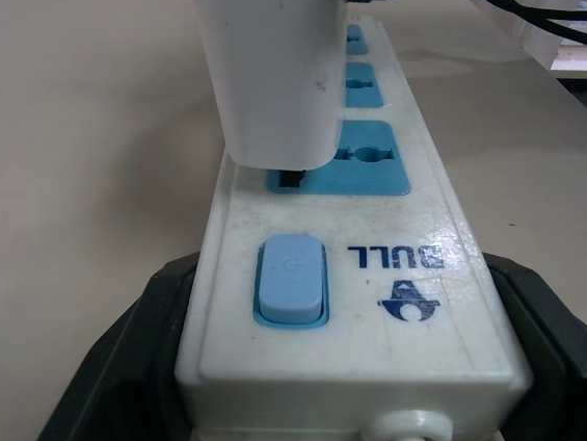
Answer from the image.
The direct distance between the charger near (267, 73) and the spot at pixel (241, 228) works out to 31 mm.
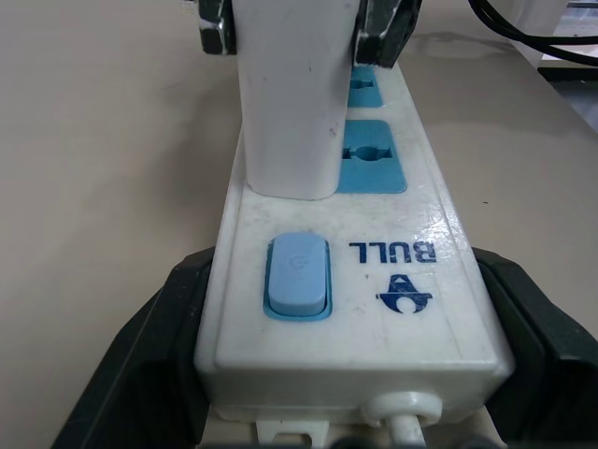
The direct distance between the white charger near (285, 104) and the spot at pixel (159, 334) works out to 48 mm.
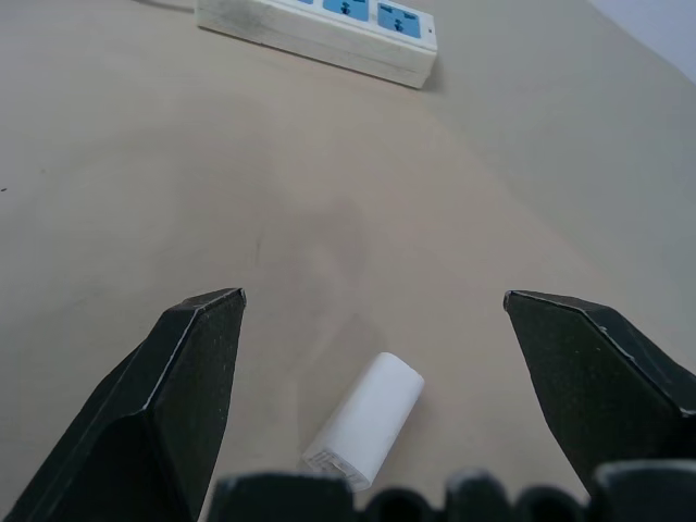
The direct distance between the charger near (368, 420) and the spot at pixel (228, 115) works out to 198 mm.
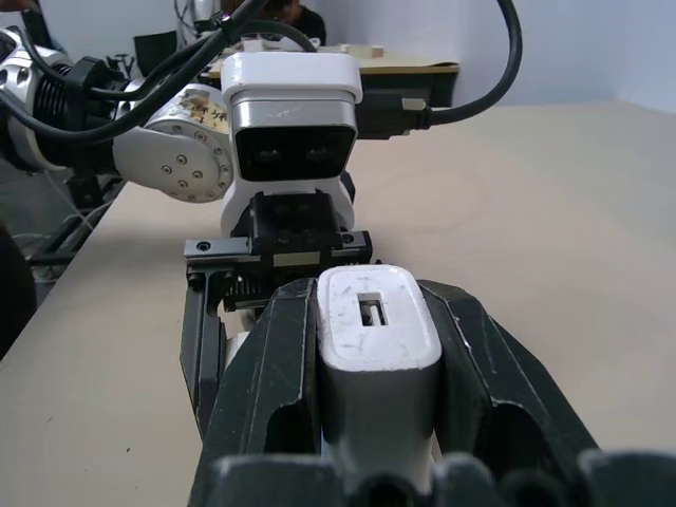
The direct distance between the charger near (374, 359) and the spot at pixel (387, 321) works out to 10 mm.
